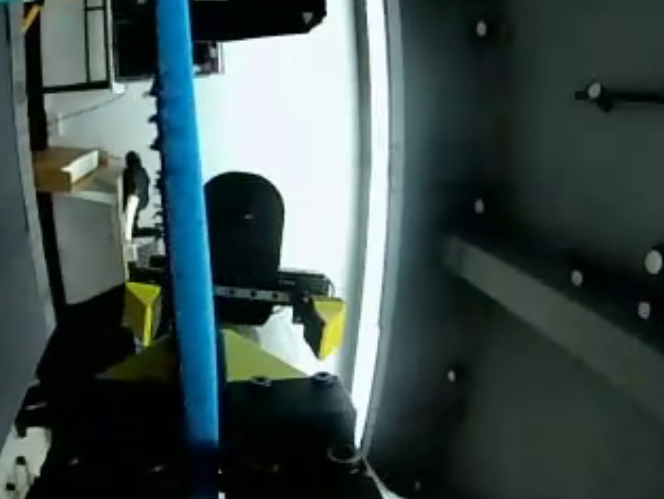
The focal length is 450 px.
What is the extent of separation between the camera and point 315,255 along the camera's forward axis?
11.749 feet

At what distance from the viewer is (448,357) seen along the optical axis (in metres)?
3.946

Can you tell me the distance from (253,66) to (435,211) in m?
1.761

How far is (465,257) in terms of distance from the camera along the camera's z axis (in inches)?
126.76

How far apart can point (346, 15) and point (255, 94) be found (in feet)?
3.144

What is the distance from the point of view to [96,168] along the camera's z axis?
8.611 feet

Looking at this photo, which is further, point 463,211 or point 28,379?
point 463,211

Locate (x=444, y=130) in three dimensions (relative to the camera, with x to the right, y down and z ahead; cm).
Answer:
(87.8, -84.3, 324.4)

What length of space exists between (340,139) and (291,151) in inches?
15.91

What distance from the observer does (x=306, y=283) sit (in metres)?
0.321

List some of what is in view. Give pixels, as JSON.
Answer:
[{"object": "blue insole", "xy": [179, 238]}]

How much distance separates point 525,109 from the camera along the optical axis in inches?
108.44

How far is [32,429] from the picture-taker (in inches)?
88.84

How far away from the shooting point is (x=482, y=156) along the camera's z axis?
10.736 ft

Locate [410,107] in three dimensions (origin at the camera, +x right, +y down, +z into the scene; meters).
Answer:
(0.601, -0.990, 3.119)

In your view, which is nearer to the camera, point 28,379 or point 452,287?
point 28,379

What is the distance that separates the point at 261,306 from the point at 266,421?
243 mm

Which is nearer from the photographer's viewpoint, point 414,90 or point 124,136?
point 124,136
